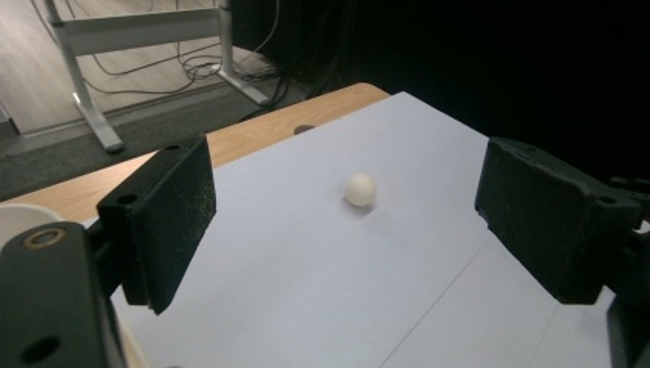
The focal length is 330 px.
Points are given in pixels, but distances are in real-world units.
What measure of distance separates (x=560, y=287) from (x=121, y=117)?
6.186ft

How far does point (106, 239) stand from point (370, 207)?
0.37 meters

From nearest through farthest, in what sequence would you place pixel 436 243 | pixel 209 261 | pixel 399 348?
pixel 399 348 → pixel 209 261 → pixel 436 243

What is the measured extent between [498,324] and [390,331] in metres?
0.12

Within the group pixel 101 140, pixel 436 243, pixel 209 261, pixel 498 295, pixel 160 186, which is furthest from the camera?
pixel 101 140

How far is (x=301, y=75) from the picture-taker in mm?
2001

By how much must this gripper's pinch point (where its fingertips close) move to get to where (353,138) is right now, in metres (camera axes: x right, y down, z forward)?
(0.041, -0.068, 0.424)

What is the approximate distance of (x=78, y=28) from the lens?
4.482 ft

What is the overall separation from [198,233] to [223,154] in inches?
16.56

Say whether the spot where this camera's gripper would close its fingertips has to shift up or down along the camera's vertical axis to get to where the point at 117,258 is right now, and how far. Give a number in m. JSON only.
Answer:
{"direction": "down", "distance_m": 0.020}

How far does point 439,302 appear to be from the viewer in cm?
33.4

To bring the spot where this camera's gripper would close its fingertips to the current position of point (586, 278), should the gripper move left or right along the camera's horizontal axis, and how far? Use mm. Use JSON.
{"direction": "right", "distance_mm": 52}

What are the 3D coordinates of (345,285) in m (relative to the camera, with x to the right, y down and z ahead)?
(0.021, 0.102, 0.332)

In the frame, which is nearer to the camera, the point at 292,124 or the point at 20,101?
the point at 292,124

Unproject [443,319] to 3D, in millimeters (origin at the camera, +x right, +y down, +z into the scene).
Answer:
(116, 132, 321)

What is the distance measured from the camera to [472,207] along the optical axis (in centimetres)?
45.3

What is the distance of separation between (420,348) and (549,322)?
14.9cm

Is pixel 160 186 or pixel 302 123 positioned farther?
pixel 302 123

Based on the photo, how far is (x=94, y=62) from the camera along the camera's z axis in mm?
1971

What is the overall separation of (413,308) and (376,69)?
143.1cm

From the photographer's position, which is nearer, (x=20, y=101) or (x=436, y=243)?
(x=436, y=243)

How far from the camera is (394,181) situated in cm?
46.9

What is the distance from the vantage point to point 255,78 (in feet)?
6.87

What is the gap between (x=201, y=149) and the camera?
9.4 cm

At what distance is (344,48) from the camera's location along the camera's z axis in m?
1.58

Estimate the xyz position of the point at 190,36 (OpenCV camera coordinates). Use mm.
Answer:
(-711, -788, 1759)

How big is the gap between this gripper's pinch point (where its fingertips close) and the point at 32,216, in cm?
17.8
